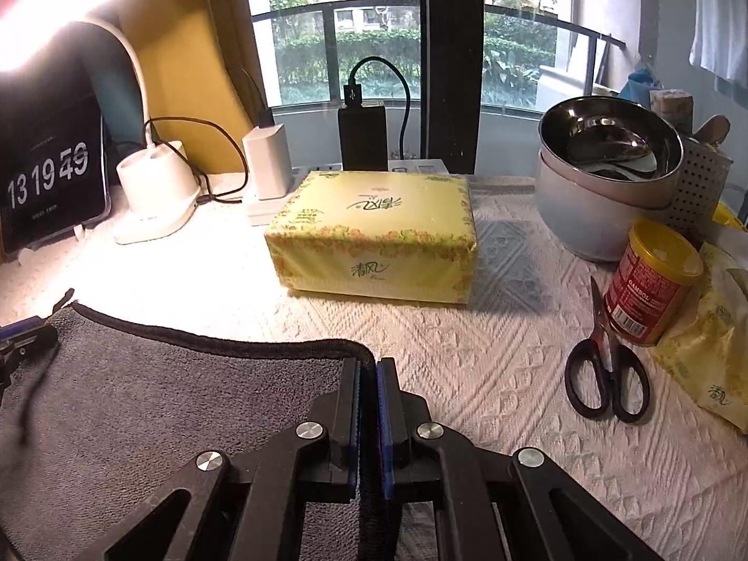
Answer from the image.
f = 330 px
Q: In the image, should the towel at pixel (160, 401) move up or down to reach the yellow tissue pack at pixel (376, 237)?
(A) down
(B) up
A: B
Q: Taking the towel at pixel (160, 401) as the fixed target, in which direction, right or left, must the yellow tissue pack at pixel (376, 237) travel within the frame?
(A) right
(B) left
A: B
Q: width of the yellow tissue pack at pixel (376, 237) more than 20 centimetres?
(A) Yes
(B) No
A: B
